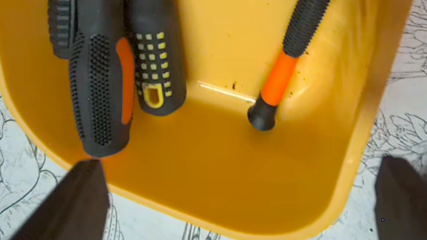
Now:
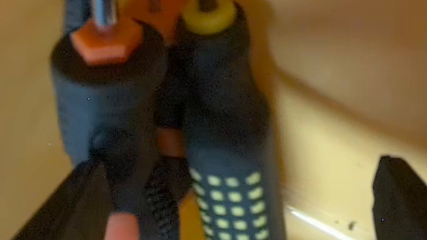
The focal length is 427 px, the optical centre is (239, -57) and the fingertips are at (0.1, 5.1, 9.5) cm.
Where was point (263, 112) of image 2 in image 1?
out of view
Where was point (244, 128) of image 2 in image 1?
[159, 3]
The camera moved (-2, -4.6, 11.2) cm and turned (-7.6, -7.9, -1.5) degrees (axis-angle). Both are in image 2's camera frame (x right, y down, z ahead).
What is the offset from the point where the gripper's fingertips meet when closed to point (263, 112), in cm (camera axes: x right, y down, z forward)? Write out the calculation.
In image 1: out of view, so can't triangulate
Estimated depth: about 11.2 cm
Right of the camera: about 0.6 cm
Down from the camera: about 4.1 cm
From the fingertips = (right, down, depth) - fingertips = (0.6, 4.1, 11.2) - (0.1, 5.1, 9.5) = (0.5, -1.0, 1.7) cm
Is that point where the fingertips would close? no
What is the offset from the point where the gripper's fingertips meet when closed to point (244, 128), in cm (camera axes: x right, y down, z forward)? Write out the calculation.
In image 1: (159, 3)
Lens distortion: small
With the camera's turn undone = (159, 3) rotated by (7.6, 7.9, 1.5) degrees = (219, -56)
Parallax in y = -56 - 128 = -184 px
Pixels from centre = -56 - (-57) = 1 px
Depth = (focal length * move down - pixels from centre * move ahead) / parallax = (427 * (-4.6) - 1 * 11.2) / (-184) = (-1964.2 - 11.2) / (-184) = -1975.4 / (-184) = 10.7 cm
Right of the camera: about 0.1 cm
Down from the camera: about 4.3 cm
From the fingertips = (right, down, depth) - fingertips = (0.1, 4.3, 10.7) - (0.1, 5.1, 9.5) = (0.0, -0.8, 1.2) cm
Is that point where the fingertips would close? maybe
